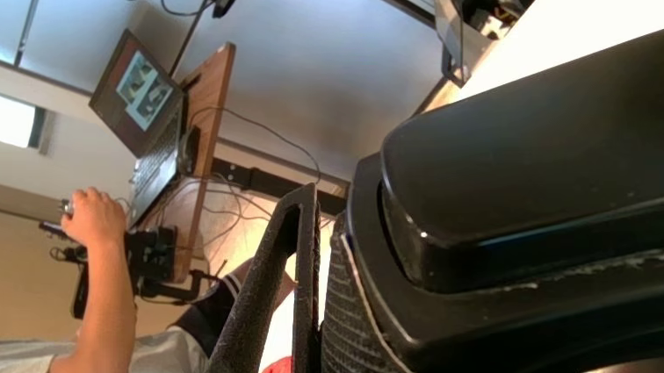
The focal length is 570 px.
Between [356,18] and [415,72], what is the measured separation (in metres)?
0.28

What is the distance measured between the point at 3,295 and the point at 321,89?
6.088 ft

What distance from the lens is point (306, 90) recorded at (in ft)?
6.06

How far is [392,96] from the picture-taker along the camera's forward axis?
75.29 inches

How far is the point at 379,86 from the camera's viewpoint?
74.11 inches

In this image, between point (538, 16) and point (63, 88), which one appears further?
point (63, 88)

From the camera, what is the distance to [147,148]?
1.52 m

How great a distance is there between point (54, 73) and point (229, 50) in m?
0.66

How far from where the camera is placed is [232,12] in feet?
5.28

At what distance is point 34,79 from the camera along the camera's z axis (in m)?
1.62

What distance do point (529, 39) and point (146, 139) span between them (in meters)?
1.25

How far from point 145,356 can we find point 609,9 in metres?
0.91

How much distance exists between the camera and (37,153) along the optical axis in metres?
3.74

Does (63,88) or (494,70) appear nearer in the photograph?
(494,70)

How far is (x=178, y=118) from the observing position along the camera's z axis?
1.35m

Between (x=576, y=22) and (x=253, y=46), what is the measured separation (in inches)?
54.99

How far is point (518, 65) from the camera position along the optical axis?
1.447ft

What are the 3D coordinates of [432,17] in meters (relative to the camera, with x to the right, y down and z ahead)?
(0.299, -0.498, 1.740)

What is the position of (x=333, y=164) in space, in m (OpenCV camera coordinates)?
(0.006, -0.074, 2.092)

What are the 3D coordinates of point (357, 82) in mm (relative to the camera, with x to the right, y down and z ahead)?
(84, -326, 1858)
